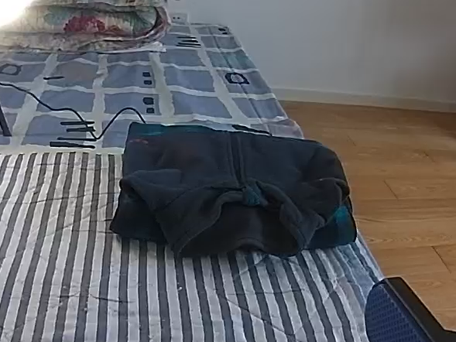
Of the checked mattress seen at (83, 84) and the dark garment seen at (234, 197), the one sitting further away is the checked mattress.
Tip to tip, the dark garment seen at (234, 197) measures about 30.5 centimeters.
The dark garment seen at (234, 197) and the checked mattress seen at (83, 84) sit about 62.5 centimeters from each other.
